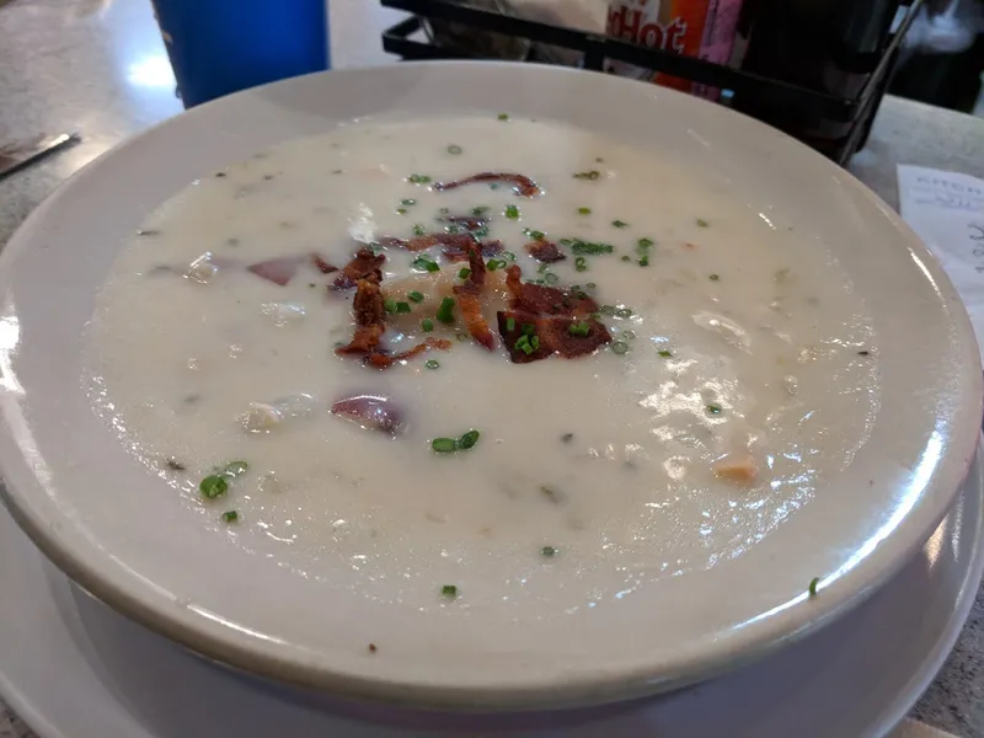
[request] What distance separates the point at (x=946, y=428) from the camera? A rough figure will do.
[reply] 255 mm.
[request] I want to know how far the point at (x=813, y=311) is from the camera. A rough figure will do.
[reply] 305 mm.
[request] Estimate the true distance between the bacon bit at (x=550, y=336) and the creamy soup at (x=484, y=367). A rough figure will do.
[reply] 18 mm.
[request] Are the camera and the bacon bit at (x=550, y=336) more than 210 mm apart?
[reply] Yep.
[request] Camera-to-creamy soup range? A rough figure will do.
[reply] 287 mm.
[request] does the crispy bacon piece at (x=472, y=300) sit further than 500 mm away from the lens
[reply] Nope.
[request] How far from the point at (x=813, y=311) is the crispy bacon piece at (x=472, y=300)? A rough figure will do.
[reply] 83 mm.
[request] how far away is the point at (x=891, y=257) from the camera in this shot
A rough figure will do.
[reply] 304 mm.
